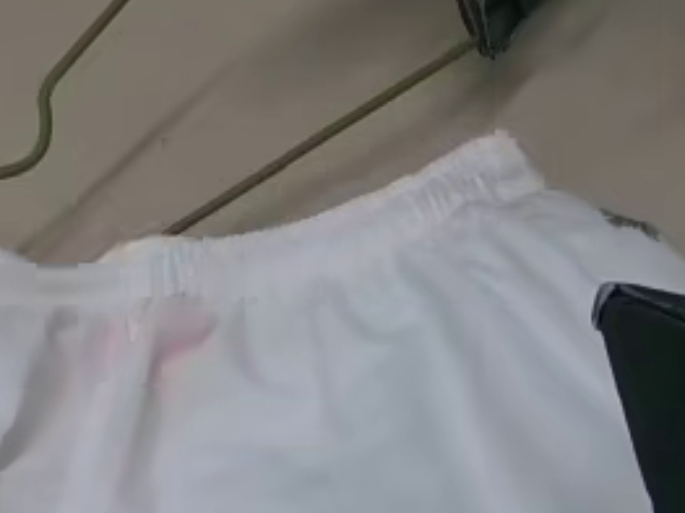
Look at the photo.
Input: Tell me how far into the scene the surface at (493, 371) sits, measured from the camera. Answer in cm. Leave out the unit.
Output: 28.7
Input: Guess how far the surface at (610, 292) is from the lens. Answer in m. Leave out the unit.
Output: 0.109
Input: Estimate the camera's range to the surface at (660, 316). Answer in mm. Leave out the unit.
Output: 101
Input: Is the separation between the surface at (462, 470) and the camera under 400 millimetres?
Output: yes
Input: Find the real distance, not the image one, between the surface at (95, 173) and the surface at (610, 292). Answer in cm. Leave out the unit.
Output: 31.8
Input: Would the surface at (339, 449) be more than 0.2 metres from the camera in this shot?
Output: yes
